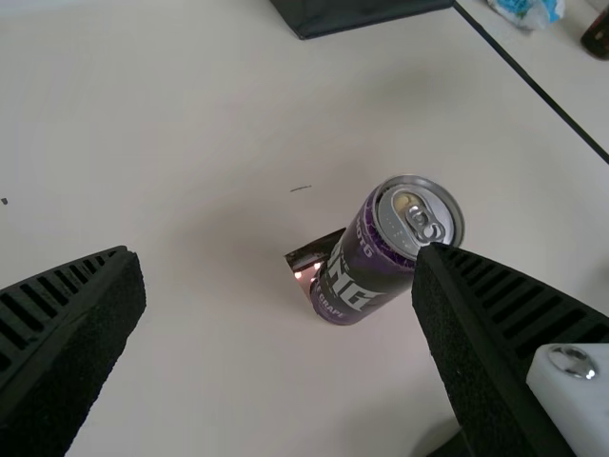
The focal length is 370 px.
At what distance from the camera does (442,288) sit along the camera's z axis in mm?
96

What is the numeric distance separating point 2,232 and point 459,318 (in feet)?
1.14

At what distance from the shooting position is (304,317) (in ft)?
1.03

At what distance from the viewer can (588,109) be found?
20.81 inches

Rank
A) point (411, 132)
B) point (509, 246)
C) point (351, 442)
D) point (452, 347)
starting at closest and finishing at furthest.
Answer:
point (452, 347), point (351, 442), point (509, 246), point (411, 132)

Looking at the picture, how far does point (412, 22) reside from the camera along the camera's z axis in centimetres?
53.3

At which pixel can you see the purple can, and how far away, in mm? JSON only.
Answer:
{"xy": [366, 258], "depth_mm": 212}

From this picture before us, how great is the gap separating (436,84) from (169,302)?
416mm

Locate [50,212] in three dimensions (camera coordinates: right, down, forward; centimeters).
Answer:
(-21.3, -0.8, 30.9)

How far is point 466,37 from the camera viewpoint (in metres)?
0.54

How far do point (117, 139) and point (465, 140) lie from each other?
1.268ft

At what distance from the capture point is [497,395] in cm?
6.7

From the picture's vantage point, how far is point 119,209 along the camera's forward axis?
32.2cm

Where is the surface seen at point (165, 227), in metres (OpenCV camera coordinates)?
(-0.122, 0.004, 0.324)

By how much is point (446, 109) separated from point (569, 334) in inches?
17.49

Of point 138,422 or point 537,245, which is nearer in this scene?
point 138,422

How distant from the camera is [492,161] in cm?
44.2

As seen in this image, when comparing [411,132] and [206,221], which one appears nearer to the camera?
[206,221]
